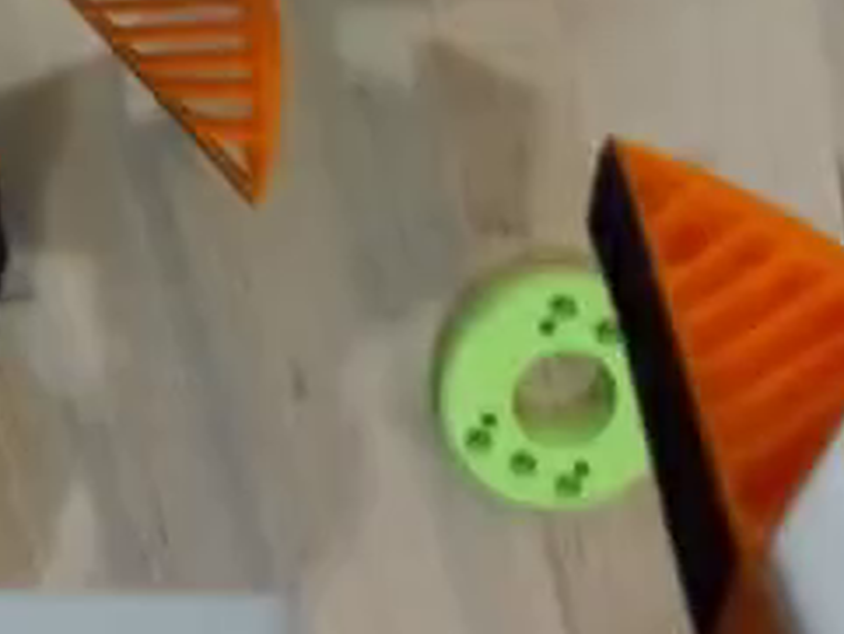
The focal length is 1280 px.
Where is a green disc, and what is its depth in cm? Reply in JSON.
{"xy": [551, 450], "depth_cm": 45.9}
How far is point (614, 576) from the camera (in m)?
0.493
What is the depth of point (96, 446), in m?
0.470
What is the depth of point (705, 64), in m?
0.458
